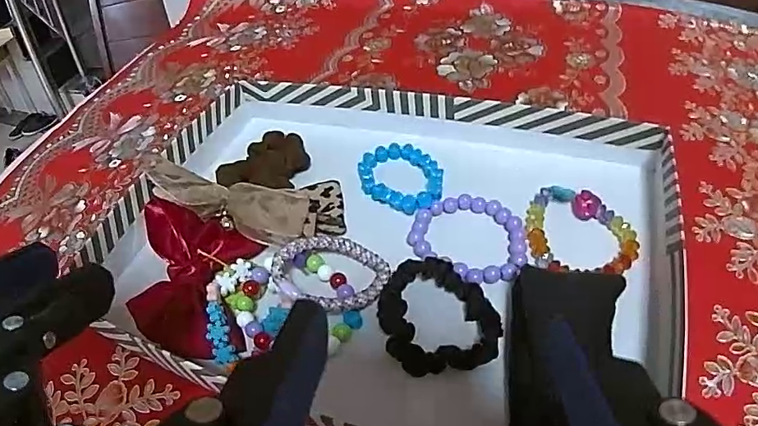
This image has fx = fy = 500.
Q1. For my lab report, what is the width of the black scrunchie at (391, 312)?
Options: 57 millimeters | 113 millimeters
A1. 57 millimeters

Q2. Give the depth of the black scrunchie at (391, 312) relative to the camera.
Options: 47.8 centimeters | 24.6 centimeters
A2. 24.6 centimeters

